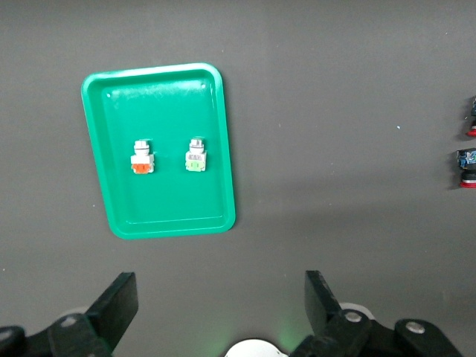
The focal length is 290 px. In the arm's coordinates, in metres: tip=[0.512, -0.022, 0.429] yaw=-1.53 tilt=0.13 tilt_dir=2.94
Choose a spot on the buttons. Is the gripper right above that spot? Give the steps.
Buttons: pixel (142, 158)
Where the gripper would land: (241, 166)
Offset right in the image ~ -0.192 m
Offset up in the image ~ 0.025 m
Image right, in the arm's axes = (cos(yaw), sin(yaw)) = (cos(-1.53), sin(-1.53)) = (0.041, -0.999)
Image up, in the arm's axes = (-sin(yaw), cos(yaw)) = (0.999, 0.041)
Move = offset right * image right + offset up * image up = -0.192 * (0.041, -0.999) + 0.025 * (0.999, 0.041) = (0.017, 0.193) m
Target = tip + move = (0.512, -0.022) + (0.017, 0.193) = (0.529, 0.171) m
Length of the move = sqrt(0.017**2 + 0.193**2) = 0.194 m
Lined up (within 0.02 m)? 0.194 >= 0.02, so no
